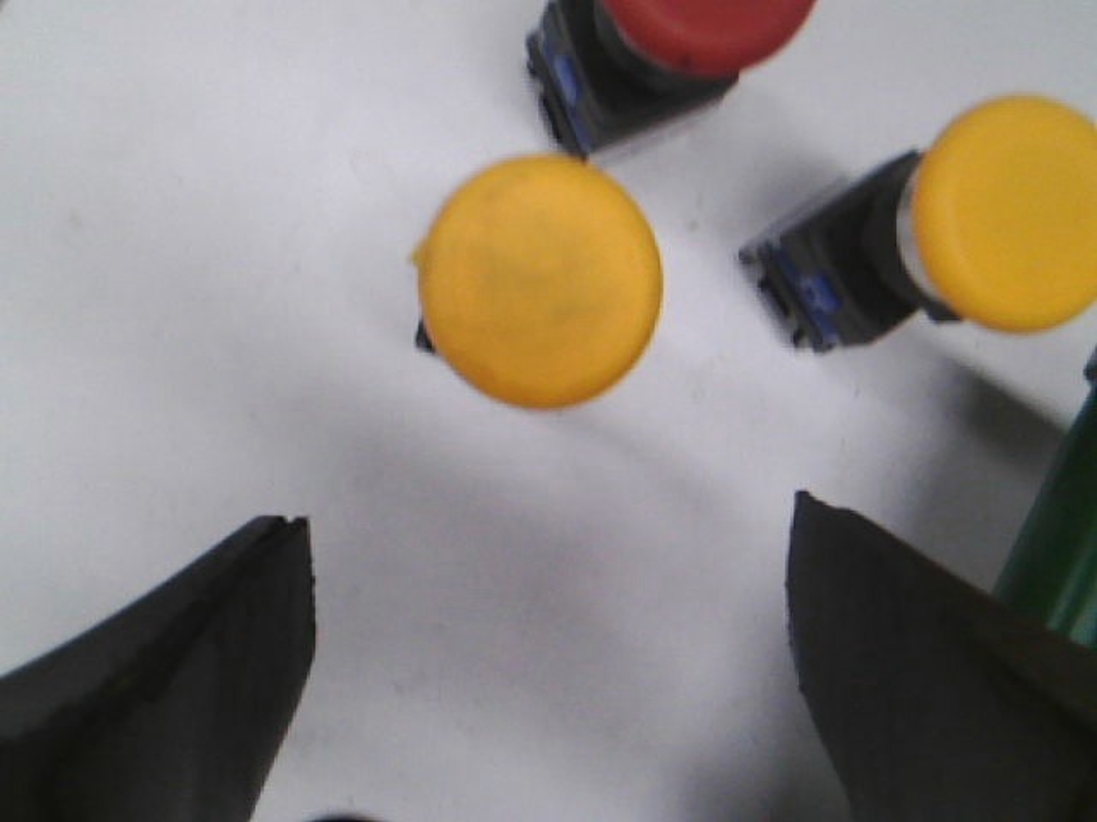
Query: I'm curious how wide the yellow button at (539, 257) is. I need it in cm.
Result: 3.8 cm
